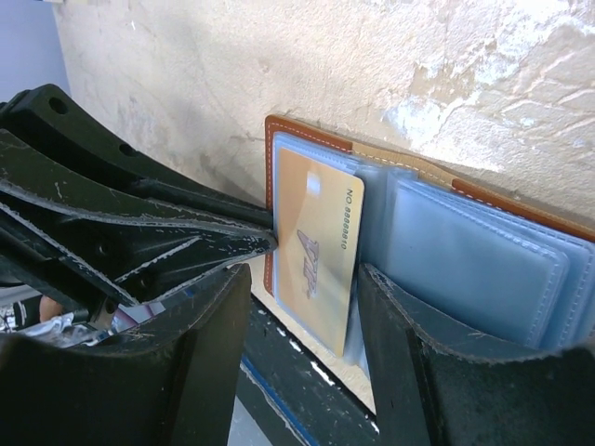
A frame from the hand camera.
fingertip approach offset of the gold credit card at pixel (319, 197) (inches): 0.9
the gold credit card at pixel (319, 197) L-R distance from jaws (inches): right 0.3
